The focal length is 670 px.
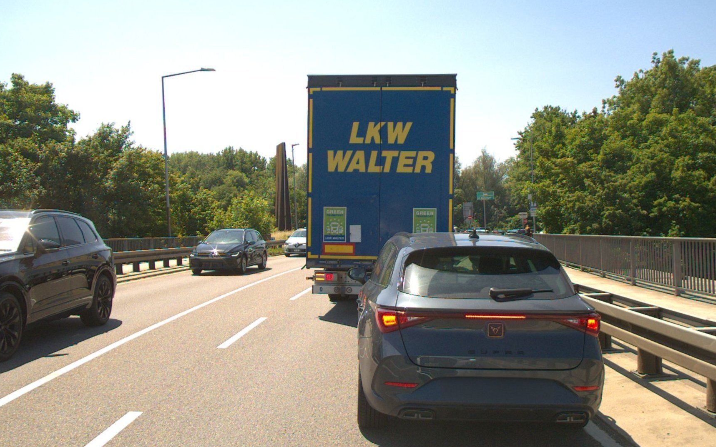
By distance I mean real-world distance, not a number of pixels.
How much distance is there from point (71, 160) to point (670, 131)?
1623 inches

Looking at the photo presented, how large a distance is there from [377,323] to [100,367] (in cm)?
400

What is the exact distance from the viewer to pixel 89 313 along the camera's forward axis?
33.9ft

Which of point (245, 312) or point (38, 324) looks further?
point (245, 312)

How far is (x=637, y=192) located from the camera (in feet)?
144

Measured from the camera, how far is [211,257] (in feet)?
72.3

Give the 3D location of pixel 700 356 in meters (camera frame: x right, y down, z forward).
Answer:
(2.46, 0.91, 4.87)

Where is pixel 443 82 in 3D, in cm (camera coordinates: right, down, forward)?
(145, -229, 1148)

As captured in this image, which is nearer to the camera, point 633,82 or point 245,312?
point 245,312

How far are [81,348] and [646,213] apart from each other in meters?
43.8

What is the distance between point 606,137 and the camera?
5092 centimetres

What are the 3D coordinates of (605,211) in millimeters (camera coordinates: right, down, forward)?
(14964, -721, 40993)

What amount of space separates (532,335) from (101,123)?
34.2 metres

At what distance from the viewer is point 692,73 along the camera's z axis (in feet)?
218

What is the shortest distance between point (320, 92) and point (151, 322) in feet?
15.2

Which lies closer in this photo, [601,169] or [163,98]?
[163,98]

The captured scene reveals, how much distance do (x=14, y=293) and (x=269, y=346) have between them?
3.07m

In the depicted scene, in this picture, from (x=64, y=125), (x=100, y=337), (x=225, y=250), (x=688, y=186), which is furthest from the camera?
(x=688, y=186)

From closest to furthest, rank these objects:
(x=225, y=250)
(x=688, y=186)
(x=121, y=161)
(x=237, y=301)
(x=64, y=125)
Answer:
(x=237, y=301), (x=225, y=250), (x=121, y=161), (x=64, y=125), (x=688, y=186)

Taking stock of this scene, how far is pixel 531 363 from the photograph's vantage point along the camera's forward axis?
165 inches

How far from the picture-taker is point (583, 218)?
49.3 meters

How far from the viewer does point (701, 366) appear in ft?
15.9

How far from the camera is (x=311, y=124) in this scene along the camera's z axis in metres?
11.7
